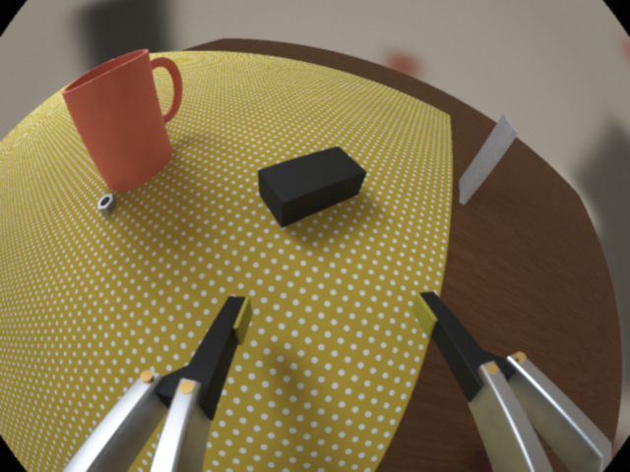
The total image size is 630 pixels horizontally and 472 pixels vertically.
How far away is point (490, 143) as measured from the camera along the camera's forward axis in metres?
1.109

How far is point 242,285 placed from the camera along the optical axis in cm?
12.9

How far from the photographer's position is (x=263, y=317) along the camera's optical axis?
121 millimetres

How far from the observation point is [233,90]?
0.896 ft

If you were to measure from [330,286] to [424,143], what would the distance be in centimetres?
22.9

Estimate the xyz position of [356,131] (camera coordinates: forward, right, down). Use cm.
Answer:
(24.0, 4.7, -11.8)

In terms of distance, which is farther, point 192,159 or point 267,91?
point 267,91

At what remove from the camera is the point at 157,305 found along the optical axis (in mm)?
112

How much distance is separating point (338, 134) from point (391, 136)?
0.225 ft

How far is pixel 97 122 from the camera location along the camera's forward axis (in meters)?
0.097

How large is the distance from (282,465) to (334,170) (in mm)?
183

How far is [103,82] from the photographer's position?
80mm

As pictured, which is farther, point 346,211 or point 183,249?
point 346,211

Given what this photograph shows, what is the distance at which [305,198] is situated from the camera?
14.2 centimetres

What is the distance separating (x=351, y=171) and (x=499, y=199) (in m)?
2.085

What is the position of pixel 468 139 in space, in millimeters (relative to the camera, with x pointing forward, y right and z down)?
(2062, 1731, -1096)

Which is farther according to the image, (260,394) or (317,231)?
(317,231)
